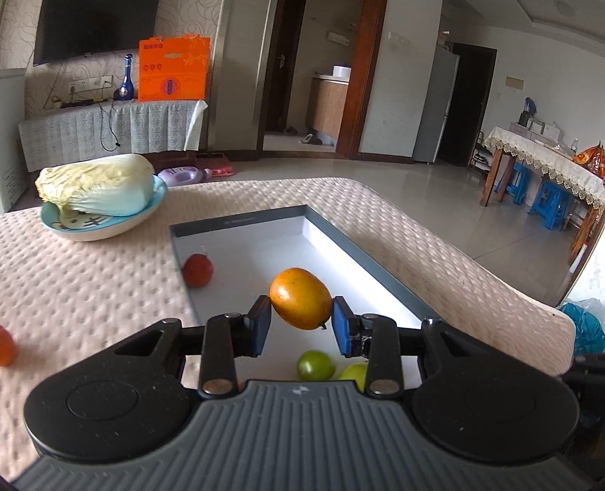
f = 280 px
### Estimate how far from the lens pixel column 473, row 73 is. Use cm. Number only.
317.1

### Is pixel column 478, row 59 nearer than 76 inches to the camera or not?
no

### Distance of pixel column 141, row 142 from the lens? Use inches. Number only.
55.0

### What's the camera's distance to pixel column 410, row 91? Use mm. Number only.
2534

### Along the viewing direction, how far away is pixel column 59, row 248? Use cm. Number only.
26.3

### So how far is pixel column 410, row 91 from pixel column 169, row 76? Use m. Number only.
2.349

